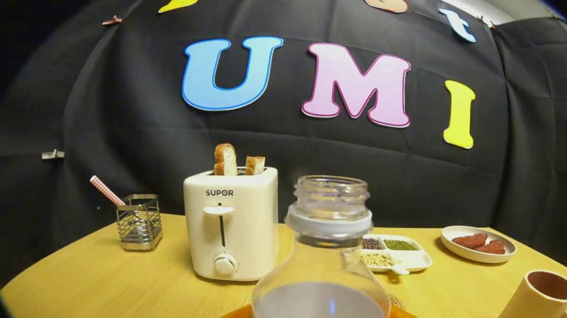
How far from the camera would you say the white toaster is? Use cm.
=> 27.1
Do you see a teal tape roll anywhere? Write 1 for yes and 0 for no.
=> 0
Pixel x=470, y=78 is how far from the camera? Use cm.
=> 70.3
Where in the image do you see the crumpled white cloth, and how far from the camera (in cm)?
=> Crumpled white cloth not found.
